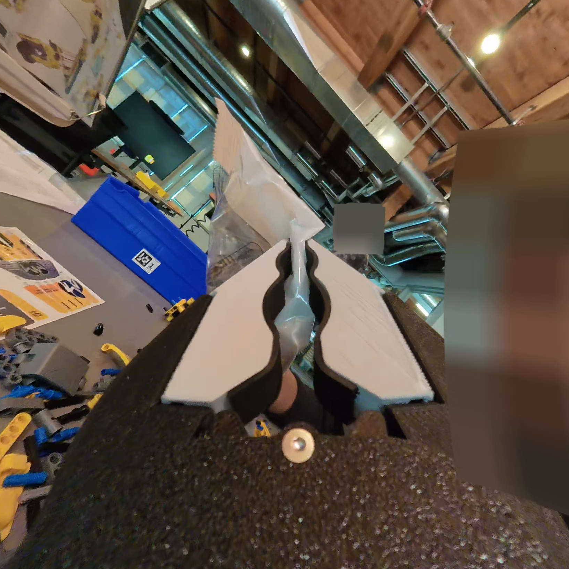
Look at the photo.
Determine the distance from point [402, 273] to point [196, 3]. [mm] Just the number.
5346
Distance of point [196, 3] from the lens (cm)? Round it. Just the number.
408
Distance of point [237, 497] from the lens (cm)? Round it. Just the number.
5
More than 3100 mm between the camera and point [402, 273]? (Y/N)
Y.
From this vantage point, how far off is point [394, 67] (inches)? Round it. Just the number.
109
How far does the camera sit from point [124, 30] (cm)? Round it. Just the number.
35
